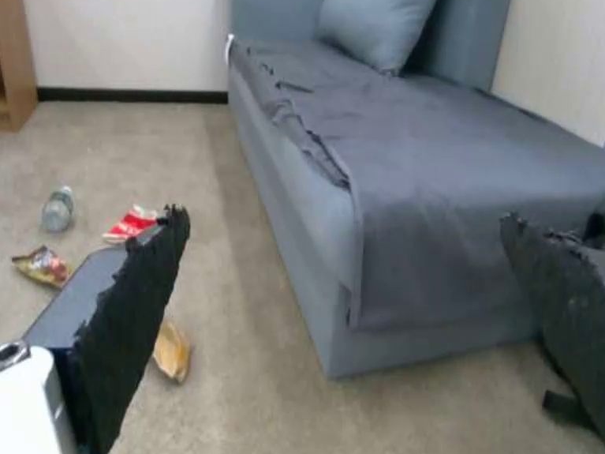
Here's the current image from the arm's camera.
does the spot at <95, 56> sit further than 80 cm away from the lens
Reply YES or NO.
YES

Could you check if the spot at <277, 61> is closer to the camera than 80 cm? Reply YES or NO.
NO

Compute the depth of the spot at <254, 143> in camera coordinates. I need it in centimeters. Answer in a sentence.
The depth of the spot at <254, 143> is 122.1 cm.

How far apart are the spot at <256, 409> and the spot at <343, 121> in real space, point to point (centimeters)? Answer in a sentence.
Between the spot at <256, 409> and the spot at <343, 121>, the distance is 47.4 cm.

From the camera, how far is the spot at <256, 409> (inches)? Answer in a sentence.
From the viewpoint of this photo, the spot at <256, 409> is 27.0 in away.

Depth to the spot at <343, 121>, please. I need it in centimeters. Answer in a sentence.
In camera coordinates, the spot at <343, 121> has a depth of 83.7 cm.

